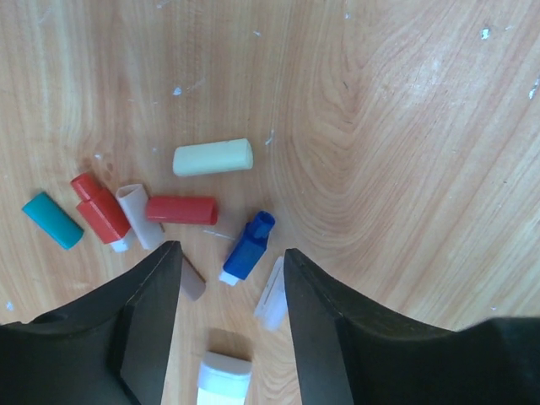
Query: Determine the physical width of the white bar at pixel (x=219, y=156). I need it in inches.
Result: 0.5 inches.
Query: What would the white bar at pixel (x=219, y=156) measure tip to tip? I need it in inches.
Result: 1.2 inches.
